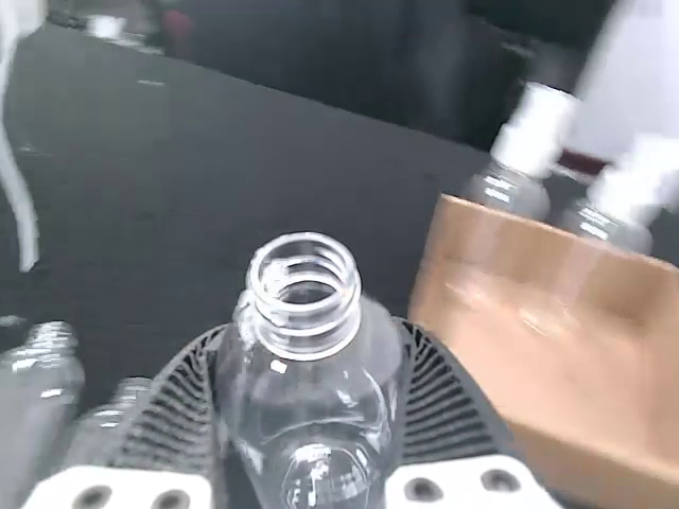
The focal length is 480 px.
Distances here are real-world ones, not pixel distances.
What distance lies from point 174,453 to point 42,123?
1.385 feet

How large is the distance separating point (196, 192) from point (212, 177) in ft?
0.068

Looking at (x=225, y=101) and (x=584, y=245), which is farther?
(x=225, y=101)

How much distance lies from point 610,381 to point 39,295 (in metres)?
0.355

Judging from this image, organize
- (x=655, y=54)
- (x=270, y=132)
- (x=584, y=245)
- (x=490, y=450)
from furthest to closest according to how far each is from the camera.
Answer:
1. (x=655, y=54)
2. (x=270, y=132)
3. (x=584, y=245)
4. (x=490, y=450)

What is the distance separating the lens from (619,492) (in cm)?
23.6

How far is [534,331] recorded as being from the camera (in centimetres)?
31.6

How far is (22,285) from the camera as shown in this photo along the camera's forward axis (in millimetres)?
304

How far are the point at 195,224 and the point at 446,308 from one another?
0.609 feet

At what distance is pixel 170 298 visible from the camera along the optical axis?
0.996 ft

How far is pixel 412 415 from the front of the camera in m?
0.096

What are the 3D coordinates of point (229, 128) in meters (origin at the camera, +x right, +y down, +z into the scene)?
(-0.092, -0.107, 0.429)

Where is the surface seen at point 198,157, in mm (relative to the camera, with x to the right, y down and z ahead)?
(-111, -76, 398)

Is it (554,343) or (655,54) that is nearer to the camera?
(554,343)

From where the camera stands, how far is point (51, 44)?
1.678ft

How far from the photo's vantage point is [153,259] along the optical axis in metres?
0.323

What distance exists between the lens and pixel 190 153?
40.2 cm

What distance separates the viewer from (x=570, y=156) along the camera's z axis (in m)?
1.691

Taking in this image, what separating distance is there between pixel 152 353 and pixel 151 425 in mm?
203

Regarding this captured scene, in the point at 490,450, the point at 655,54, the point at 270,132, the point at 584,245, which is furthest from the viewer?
the point at 655,54

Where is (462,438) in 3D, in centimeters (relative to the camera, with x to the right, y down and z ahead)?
(2.3, 3.4, 8.7)

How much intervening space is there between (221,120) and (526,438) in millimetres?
350

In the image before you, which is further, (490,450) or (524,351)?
(524,351)
